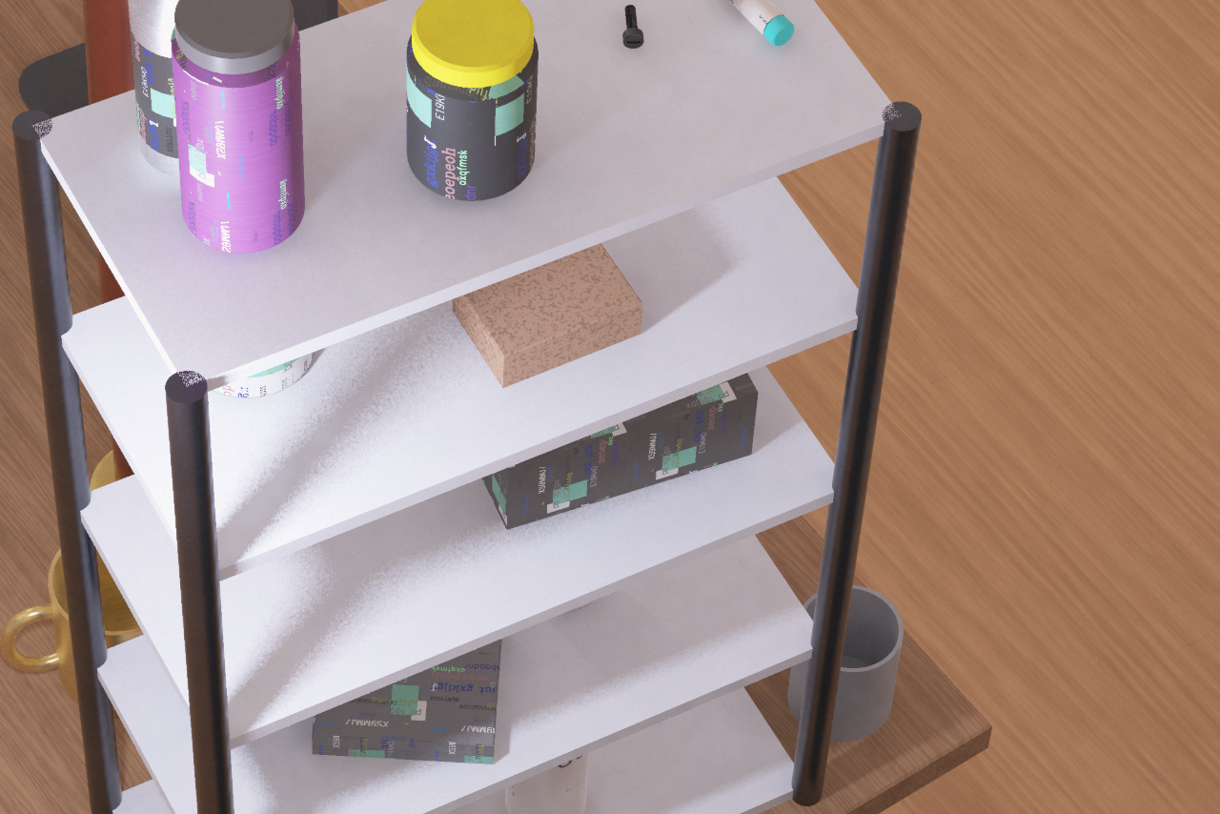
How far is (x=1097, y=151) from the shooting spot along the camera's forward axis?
164.08 inches

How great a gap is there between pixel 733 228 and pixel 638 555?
0.676 ft

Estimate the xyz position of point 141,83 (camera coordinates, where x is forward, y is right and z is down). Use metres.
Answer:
(2.084, -0.241, -0.166)

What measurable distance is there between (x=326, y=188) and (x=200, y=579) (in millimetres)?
219

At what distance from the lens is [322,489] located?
2209 mm

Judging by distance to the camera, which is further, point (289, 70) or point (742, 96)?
point (742, 96)

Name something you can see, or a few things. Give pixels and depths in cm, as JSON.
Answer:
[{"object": "jar", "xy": [238, 121], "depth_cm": 200.9}, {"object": "box", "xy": [550, 315], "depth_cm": 225.4}]

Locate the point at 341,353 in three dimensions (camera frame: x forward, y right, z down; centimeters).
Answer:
(226.9, -15.0, -3.0)

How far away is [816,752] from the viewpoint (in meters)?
2.64

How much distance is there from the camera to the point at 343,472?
221.7cm

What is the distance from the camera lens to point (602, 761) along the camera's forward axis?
2695mm

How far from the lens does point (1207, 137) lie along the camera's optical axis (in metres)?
4.18

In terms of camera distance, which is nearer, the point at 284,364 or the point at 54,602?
the point at 284,364

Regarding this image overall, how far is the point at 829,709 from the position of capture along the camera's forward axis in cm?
260.5

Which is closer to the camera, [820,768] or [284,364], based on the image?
[284,364]

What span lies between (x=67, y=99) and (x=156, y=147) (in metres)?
0.95

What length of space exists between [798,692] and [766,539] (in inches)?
6.00

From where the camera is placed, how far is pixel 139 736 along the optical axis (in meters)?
2.50
